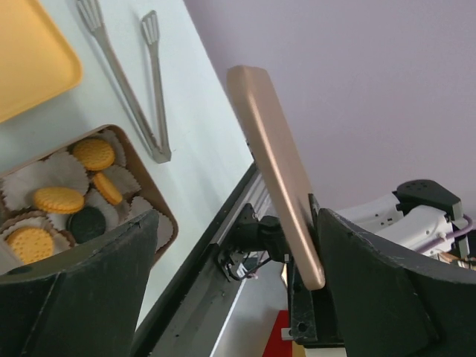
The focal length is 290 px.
Prompt: the depth at the yellow tray seen at [40, 67]? Say it as you would aloud.
Response: thirty-five centimetres

Prompt: How far to the left or right of where the gripper is pointing is the yellow tray seen at [40, 67]? Say it as you would aloud.
Response: left: twenty-four centimetres

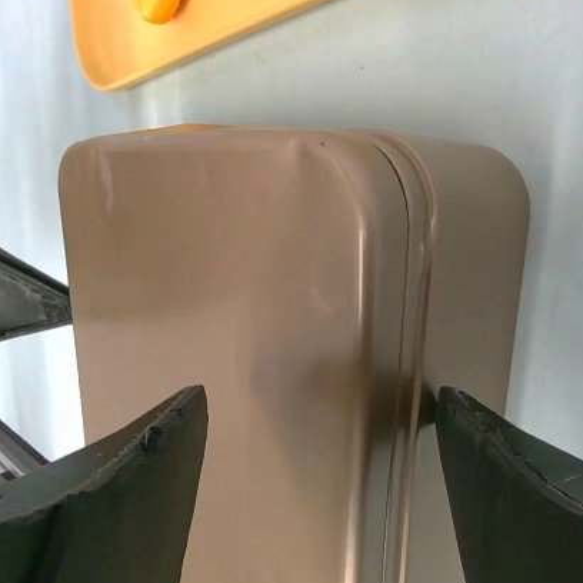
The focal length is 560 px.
Prompt: the depth at the yellow tray seen at [120, 47]? Say it as you would aloud.
Response: thirty centimetres

Prompt: How far to the left or right of where the gripper is pointing is the yellow tray seen at [120, 47]? Say it as you would aloud.
Response: left: eleven centimetres

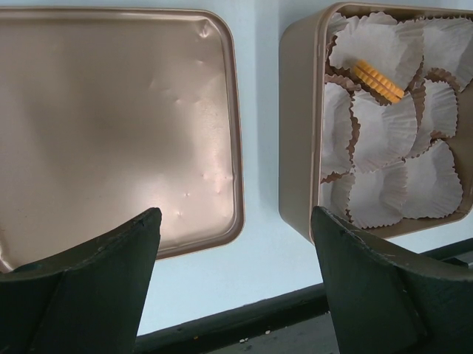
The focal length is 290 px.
Prompt: the depth at the orange cookie seen at [363, 70]? Say it as you would aloud.
Response: twenty-four centimetres

Prompt: How far to the left or right of where the gripper is pointing is the orange cookie seen at [363, 70]? Say it as you would aloud.
Response: right: eleven centimetres

